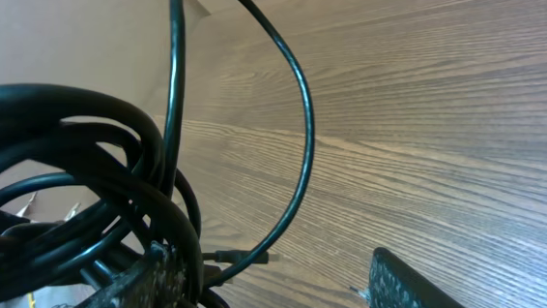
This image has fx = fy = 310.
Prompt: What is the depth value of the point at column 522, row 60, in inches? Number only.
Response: 12.1

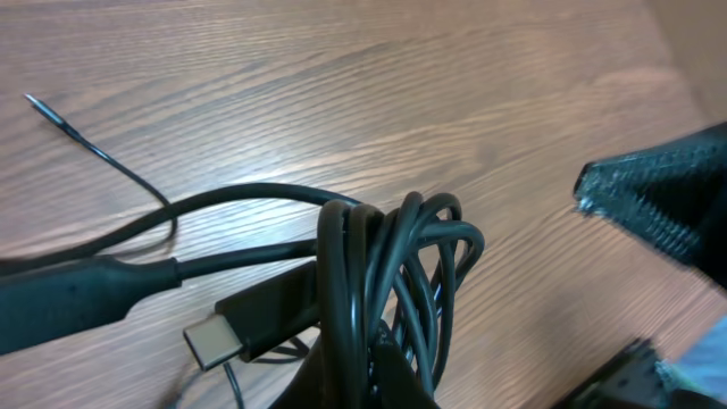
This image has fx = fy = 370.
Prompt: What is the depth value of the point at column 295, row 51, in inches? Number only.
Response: 16.5

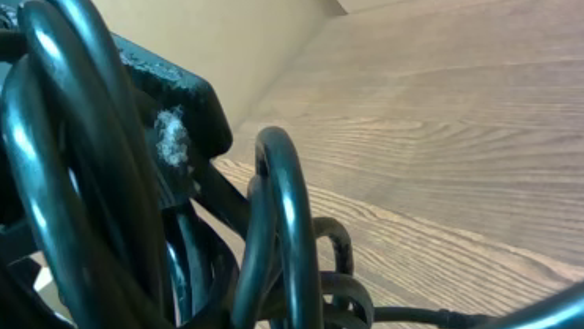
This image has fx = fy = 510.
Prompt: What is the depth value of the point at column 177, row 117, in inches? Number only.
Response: 3.4

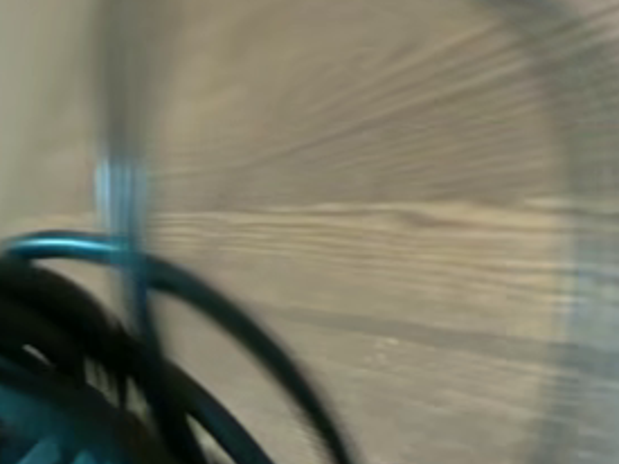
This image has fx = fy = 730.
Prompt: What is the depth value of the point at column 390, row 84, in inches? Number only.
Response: 19.5

